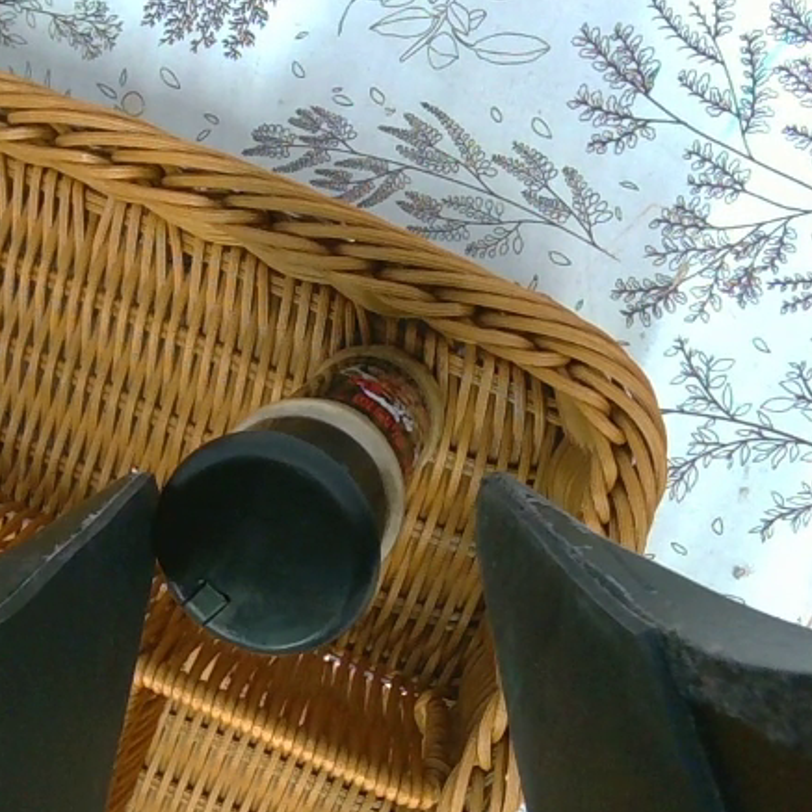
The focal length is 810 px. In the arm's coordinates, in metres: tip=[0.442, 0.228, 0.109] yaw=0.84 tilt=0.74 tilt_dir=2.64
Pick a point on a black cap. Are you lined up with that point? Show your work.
Black cap: pixel (268, 524)
Going straight down, the gripper lands at: (313, 483)
Error right in the image ≈ -0.004 m
Error up in the image ≈ -0.003 m
Image right, in the arm's axes = (cos(yaw), sin(yaw)) = (cos(0.84), sin(0.84)) = (0.667, 0.745)
Image up, in the arm's axes = (-sin(yaw), cos(yaw)) = (-0.745, 0.667)
Move = error right * image right + error up * image up = -0.004 * (0.667, 0.745) + (-0.003) * (-0.745, 0.667) = (0.000, -0.005) m
Goal = tip + move = (0.442, 0.228) + (0.000, -0.005) = (0.442, 0.223) m
Distance to move = sqrt(0.000^2 + (-0.005)^2) = 0.005 m
Lined up (within 0.02 m)? 0.005 < 0.02, so yes
